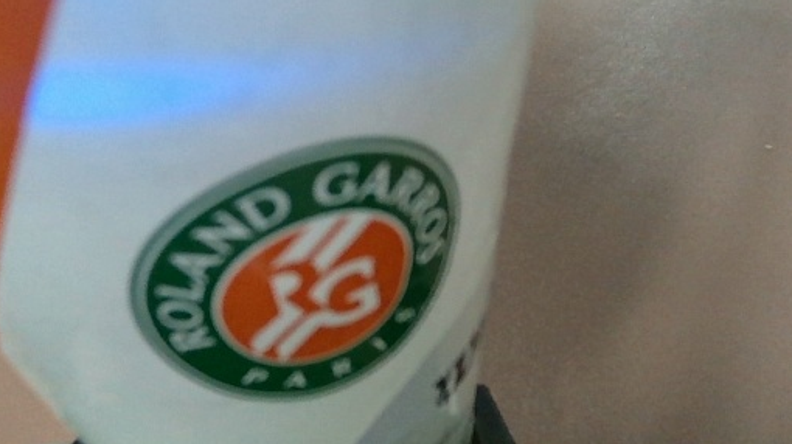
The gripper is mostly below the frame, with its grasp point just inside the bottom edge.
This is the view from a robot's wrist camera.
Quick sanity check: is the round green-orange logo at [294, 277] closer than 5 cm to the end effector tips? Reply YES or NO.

NO

